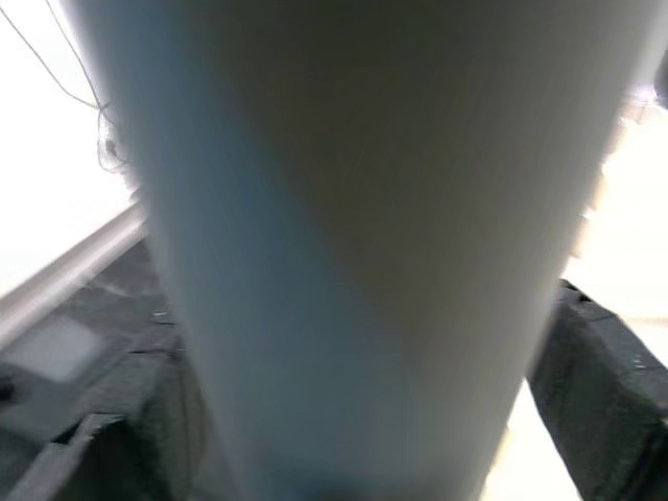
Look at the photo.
For this image, determine the depth of point (183, 377). Reply in plain English.
That's 6.8 cm.
I want to know how far point (587, 307) is from the camera. Reply in plain English.
About 7.7 cm.
If I drew a straight line from point (175, 28) to point (171, 362), how long would it be? Reply in plain English.
About 5.1 cm, straight-line.
Depth reading at point (175, 28)? Reply in plain English.
3.5 cm, roughly.
How much is the distance from point (183, 377) to point (296, 182)? Reply in plain English.
Looks like 4.4 cm.
Given 13 cm, is point (171, 362) nearer the camera than that? (yes/no)
Yes
